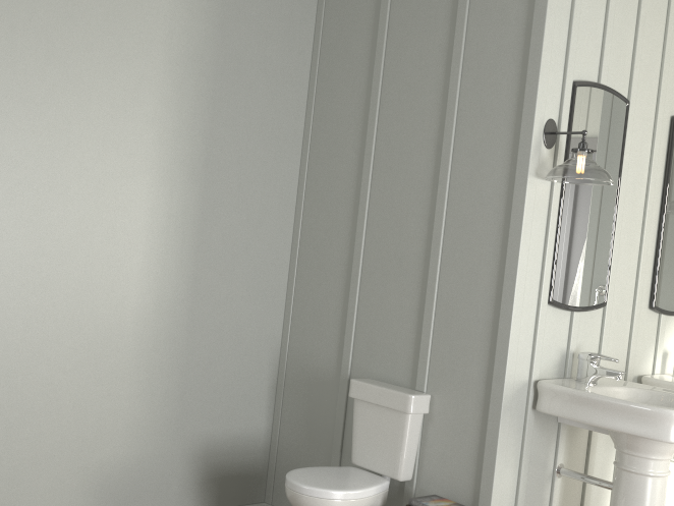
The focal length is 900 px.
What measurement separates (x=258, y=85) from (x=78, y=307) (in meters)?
1.28

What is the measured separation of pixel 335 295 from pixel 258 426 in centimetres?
71

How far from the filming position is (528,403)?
11.4 feet

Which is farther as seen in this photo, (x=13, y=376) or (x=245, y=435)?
(x=245, y=435)

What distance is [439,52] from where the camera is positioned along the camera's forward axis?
12.0 ft

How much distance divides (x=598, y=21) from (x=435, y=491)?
1.90 m

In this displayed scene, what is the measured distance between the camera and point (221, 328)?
3901 millimetres

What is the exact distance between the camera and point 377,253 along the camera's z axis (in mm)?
3816

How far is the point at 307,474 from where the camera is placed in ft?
11.3

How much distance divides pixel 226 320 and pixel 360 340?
59 cm

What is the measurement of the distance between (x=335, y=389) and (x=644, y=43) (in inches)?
75.4

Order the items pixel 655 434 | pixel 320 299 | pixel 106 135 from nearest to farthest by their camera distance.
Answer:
pixel 655 434, pixel 106 135, pixel 320 299

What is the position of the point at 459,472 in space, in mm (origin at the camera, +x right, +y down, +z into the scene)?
(452, 824, 3473)

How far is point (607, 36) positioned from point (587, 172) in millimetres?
708

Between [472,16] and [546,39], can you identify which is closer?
[546,39]

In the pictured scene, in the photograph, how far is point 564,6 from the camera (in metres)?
3.43

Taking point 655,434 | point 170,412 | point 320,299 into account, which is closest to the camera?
point 655,434

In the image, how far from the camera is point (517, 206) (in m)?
3.36

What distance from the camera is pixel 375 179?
385 centimetres

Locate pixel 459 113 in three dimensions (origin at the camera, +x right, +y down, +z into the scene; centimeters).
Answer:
(47, -54, 358)

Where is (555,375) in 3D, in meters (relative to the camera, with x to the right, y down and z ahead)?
(0.83, 0.47, 3.61)

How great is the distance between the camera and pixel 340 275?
3952 mm
